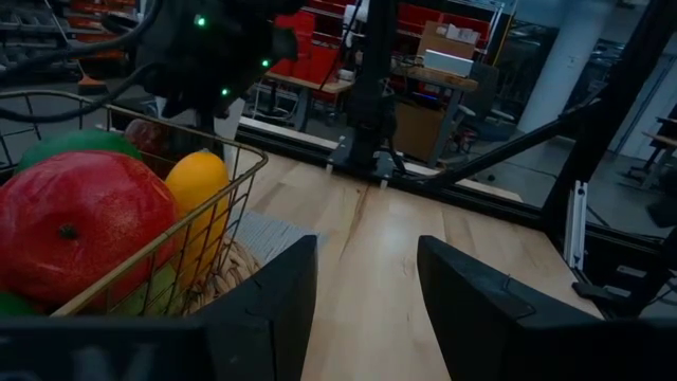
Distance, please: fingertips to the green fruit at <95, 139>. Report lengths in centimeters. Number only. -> 21.0
